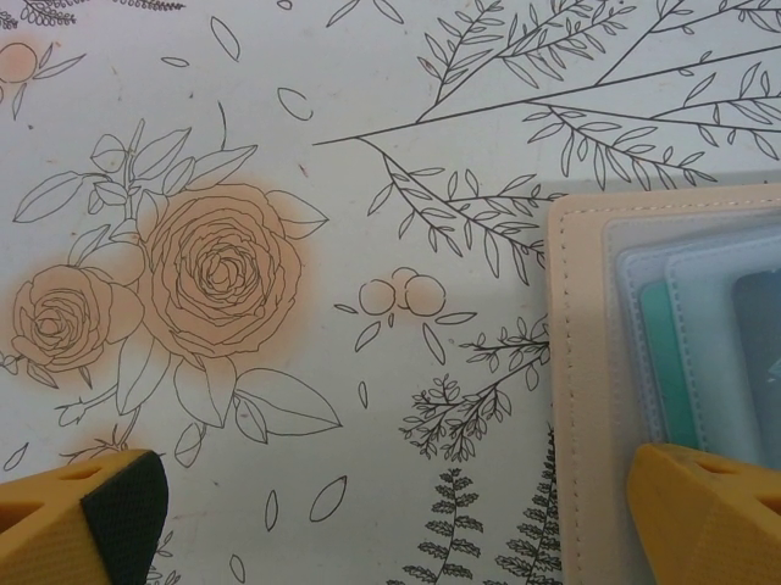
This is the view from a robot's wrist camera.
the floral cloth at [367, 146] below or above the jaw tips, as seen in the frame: Above.
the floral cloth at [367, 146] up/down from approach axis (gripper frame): Up by 55 mm.
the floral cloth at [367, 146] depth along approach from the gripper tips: 45 mm.
